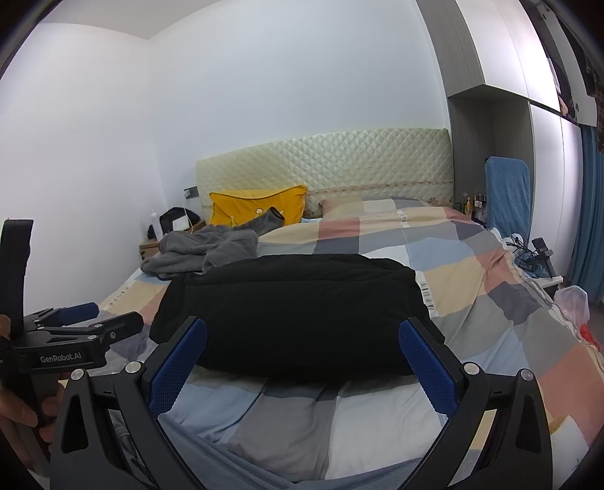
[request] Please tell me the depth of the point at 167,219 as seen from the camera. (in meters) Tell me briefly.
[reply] The depth of the point at 167,219 is 1.616 m.
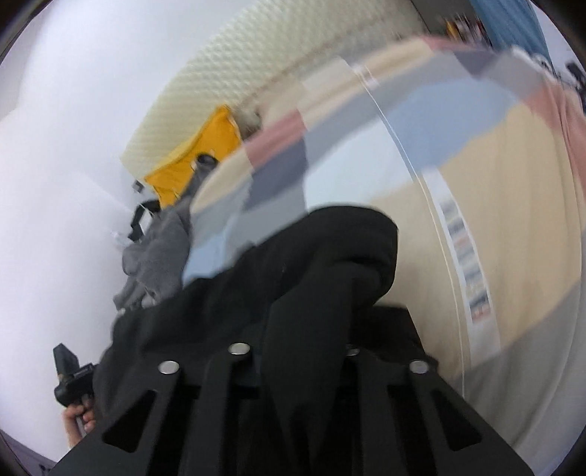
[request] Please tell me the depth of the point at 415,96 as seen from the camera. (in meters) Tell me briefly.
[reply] The depth of the point at 415,96 is 0.311 m.
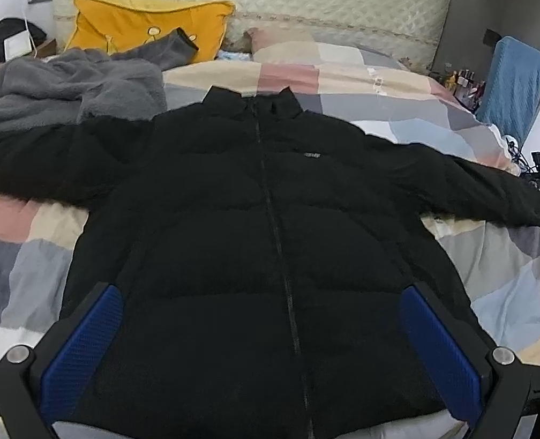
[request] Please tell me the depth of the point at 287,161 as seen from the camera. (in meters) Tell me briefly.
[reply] The depth of the point at 287,161 is 0.594 m.
